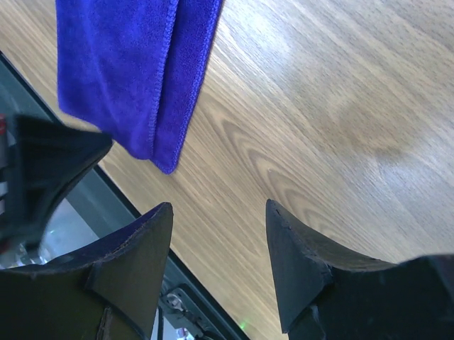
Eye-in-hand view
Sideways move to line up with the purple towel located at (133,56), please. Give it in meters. left: 0.07 m
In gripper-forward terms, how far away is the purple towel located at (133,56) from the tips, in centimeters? roughly 13 cm
